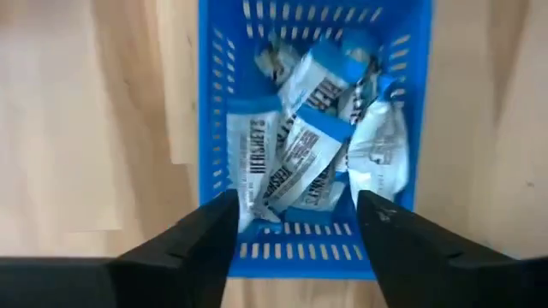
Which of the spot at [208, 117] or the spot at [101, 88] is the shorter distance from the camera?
the spot at [208, 117]
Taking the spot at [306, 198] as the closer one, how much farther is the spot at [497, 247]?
1.4 inches
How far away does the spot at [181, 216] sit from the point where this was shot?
8.2 inches
